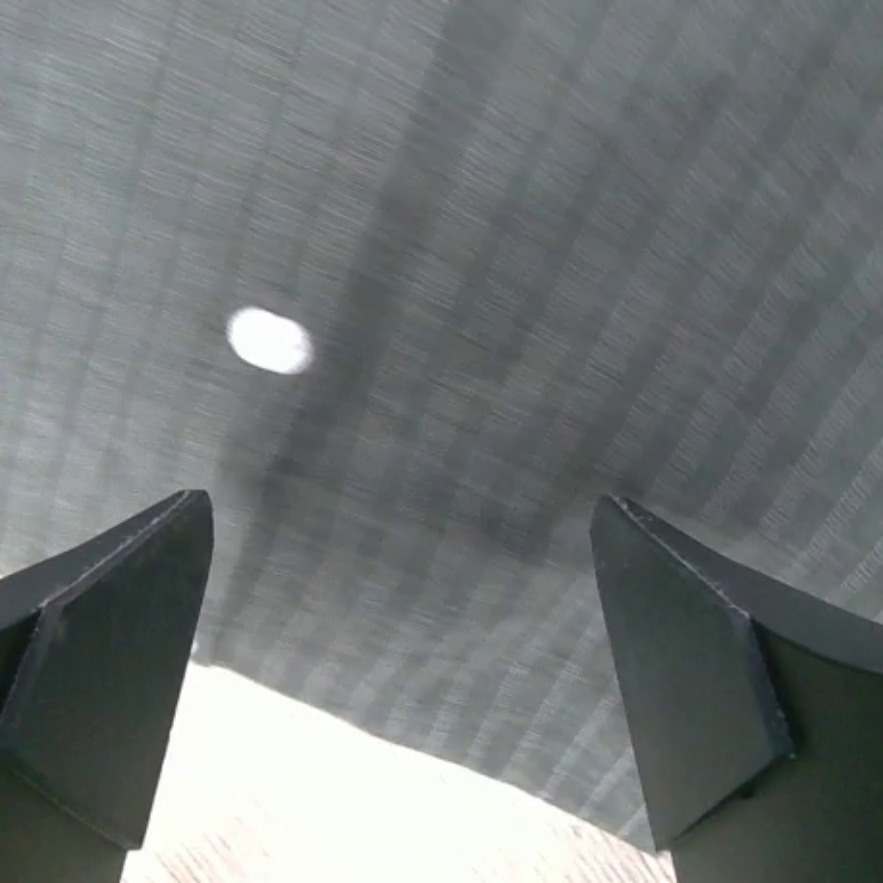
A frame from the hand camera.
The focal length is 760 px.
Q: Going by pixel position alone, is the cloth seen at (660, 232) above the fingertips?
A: yes
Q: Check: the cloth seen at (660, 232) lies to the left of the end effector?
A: no
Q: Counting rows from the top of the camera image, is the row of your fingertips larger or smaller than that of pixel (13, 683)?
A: smaller
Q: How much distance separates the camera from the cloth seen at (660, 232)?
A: 15.0 cm
